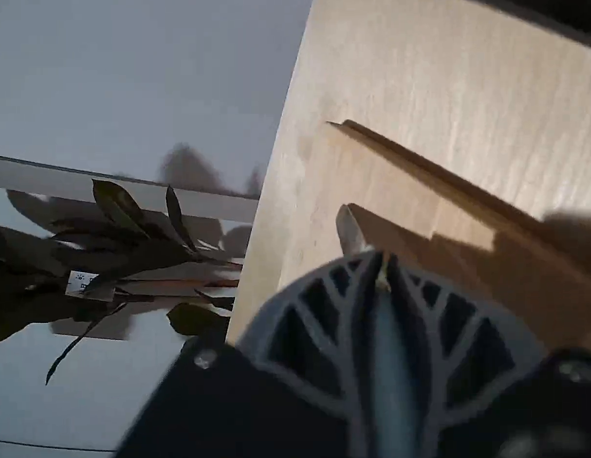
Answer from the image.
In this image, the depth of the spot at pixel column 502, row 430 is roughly 0.06m.
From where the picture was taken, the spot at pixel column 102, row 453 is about 2.21m away.
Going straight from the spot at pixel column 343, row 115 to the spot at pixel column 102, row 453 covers 2.35m.
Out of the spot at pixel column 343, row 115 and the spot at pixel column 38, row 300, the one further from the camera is the spot at pixel column 38, row 300.
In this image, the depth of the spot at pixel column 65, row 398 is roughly 2.03m.
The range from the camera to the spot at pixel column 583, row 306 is 0.11m.
